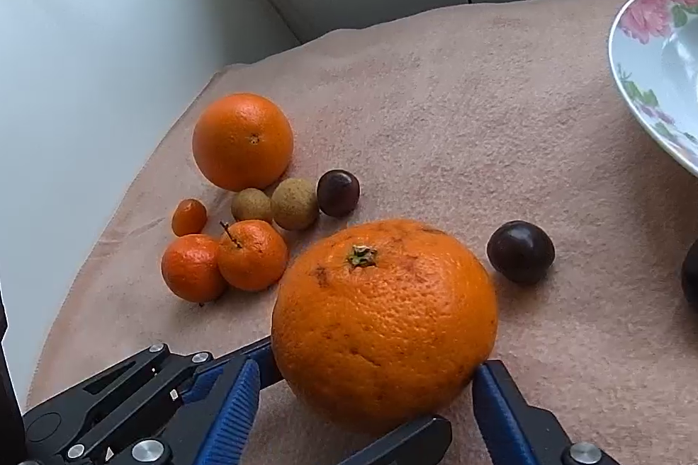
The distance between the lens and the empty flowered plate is 156mm.
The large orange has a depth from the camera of 112mm.
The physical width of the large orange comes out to 68mm.
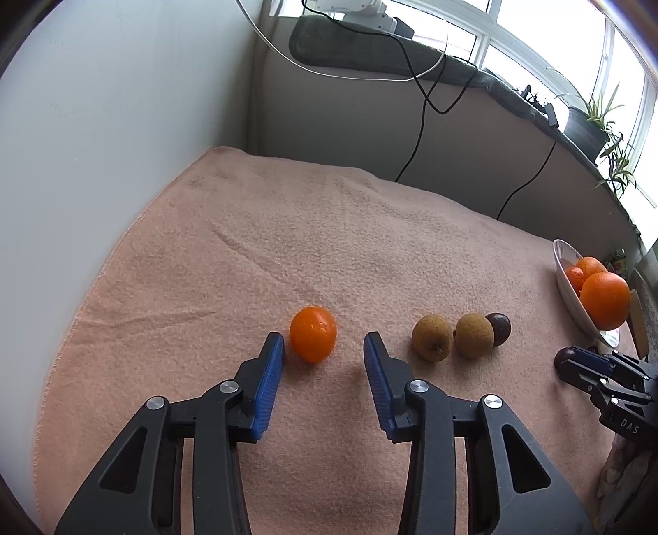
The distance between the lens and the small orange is 115mm.
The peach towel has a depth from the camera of 184mm.
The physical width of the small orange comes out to 23mm.
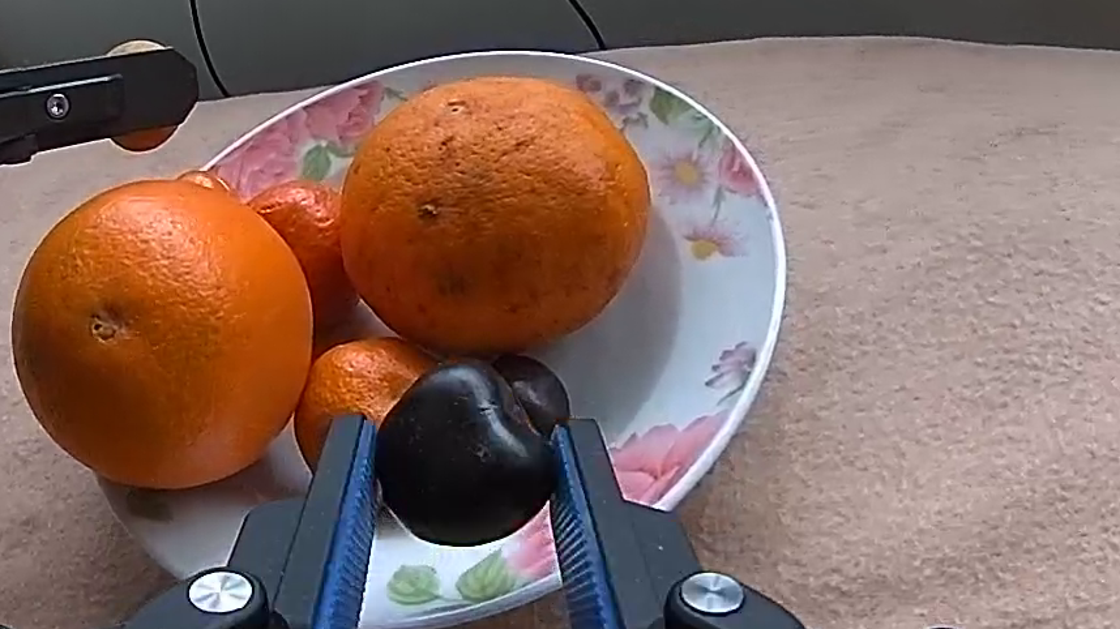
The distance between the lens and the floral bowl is 160mm.
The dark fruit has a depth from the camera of 108mm.
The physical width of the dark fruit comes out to 26mm.
